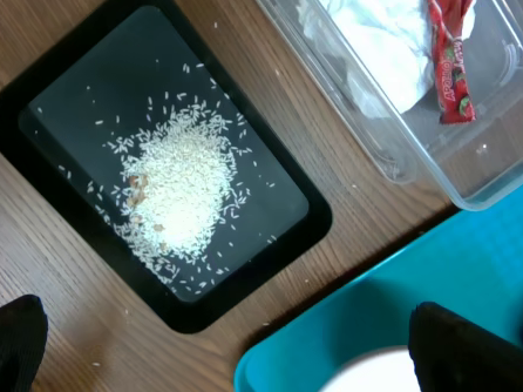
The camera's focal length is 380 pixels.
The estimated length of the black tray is 297 millimetres.
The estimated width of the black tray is 206 millimetres.
